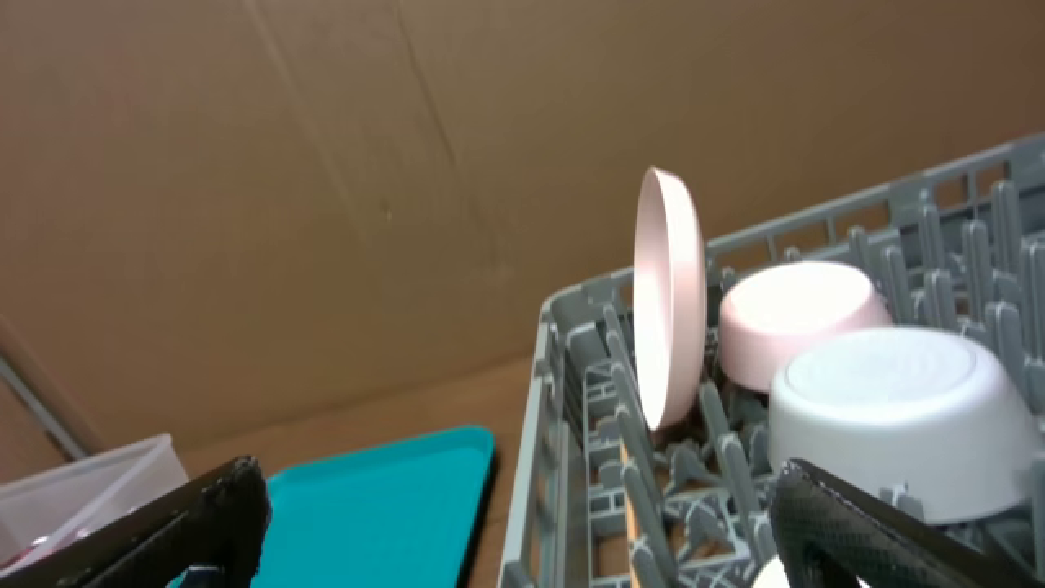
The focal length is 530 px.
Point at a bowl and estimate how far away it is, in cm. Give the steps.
Location: (800, 302)
Endpoints: (720, 354), (865, 275)
Span in the image = √((865 - 720)² + (354 - 275)²) = 165 px
Actual span ≈ 10.7 cm
Depth = focal length × actual span / span in the image = 530 × 10.7 / 165 = 34.4 cm
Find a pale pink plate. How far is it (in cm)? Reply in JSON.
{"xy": [673, 268], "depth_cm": 29.6}
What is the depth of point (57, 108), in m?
0.632
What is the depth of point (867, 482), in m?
0.232
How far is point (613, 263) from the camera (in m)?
0.610
